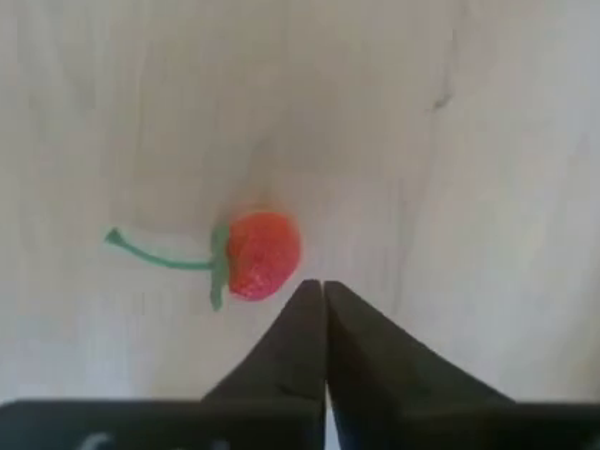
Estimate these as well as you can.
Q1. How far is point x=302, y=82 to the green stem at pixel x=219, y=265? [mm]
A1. Around 59 mm.

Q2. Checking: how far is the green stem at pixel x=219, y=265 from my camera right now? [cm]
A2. Roughly 14.0 cm from the viewpoint.

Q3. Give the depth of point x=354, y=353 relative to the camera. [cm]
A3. 7.3 cm.

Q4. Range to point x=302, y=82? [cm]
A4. About 12.6 cm from the camera.

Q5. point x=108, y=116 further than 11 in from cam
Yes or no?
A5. No

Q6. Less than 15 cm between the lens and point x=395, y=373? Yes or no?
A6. Yes

